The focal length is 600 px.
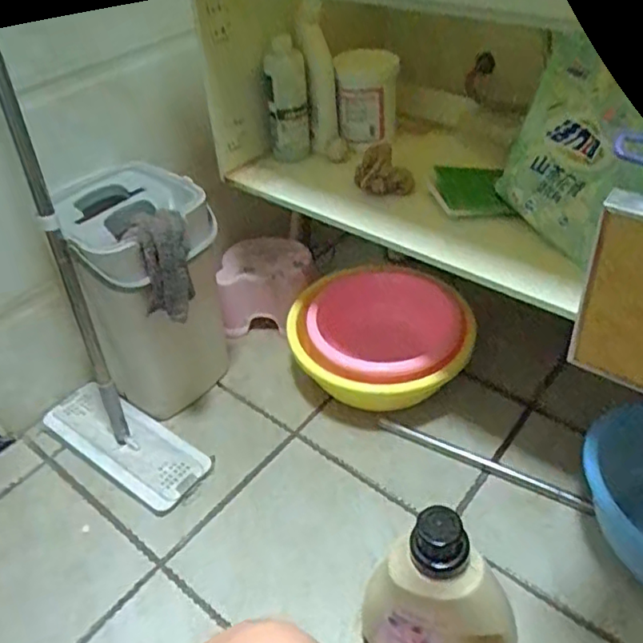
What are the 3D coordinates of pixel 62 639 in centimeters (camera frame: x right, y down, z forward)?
(-34.9, 42.9, 80.7)

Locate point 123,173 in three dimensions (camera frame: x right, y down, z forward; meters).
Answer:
(-0.327, -0.244, 0.988)

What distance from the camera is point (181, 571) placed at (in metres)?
0.882

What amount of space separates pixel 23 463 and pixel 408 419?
665 mm

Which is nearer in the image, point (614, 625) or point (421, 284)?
point (614, 625)

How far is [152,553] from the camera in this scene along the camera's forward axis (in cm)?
90.0

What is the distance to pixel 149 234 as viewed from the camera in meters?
0.852

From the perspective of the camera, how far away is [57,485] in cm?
99.4

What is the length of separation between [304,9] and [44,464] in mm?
859

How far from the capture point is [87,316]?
3.326 feet

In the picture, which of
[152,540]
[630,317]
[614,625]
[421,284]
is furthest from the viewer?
[421,284]

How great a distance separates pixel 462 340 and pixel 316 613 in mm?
493

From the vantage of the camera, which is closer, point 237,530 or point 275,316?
point 237,530

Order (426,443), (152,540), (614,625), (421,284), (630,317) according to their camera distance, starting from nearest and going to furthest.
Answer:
(630,317)
(614,625)
(152,540)
(426,443)
(421,284)

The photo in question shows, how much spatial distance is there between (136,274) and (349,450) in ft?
1.525

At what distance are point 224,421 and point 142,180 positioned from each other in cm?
44.3

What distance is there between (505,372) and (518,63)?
571mm

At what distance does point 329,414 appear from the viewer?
3.597ft

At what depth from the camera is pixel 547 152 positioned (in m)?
0.773

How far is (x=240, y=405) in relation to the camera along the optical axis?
3.646ft

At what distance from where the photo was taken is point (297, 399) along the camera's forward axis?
116.5 centimetres

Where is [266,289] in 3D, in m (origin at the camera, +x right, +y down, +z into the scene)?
(-0.111, -0.064, 1.211)

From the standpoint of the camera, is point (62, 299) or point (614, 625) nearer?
point (614, 625)
